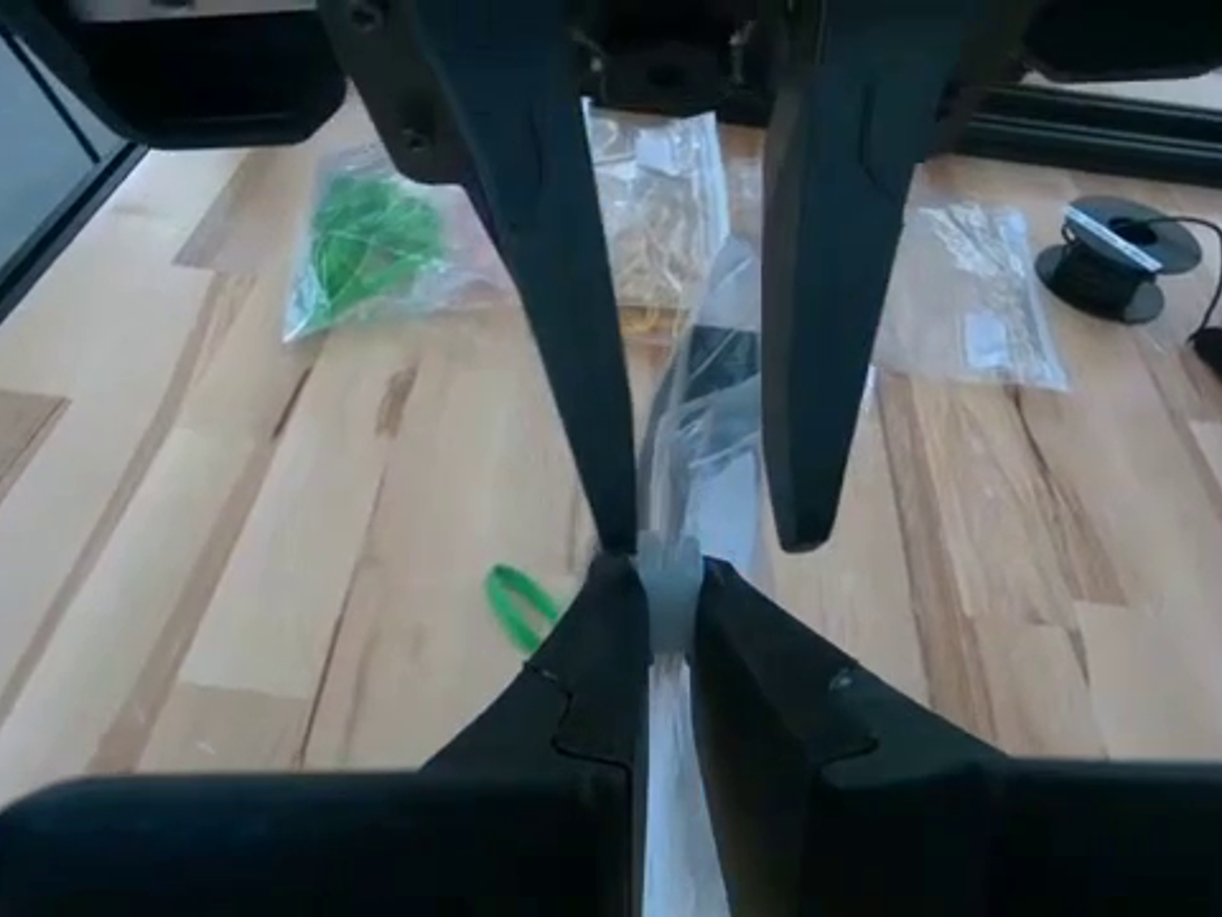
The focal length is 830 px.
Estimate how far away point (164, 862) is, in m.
0.04
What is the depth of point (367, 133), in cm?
48.0
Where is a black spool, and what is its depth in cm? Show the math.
Pixel: (1098, 276)
Endpoints: (1065, 224), (1157, 285)
Apparent size = √((1157 - 1065)² + (285 - 224)²) = 110 px
Actual size ≈ 5.6 cm
Depth = focal length · actual size / apparent size = 830 · 5.6 / 110 = 42.3 cm
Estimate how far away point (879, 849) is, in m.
0.05
